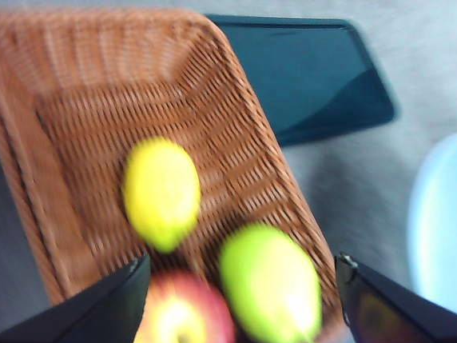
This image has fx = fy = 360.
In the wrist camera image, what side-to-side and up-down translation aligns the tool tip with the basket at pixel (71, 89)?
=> That's 14.4 centimeters left and 4.5 centimeters up.
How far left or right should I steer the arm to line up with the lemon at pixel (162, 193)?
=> Approximately 5.8 centimeters left.
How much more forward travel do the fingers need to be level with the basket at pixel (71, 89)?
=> It's 20.7 centimeters.
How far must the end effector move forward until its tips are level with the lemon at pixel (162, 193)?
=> Around 13.2 centimeters to go.
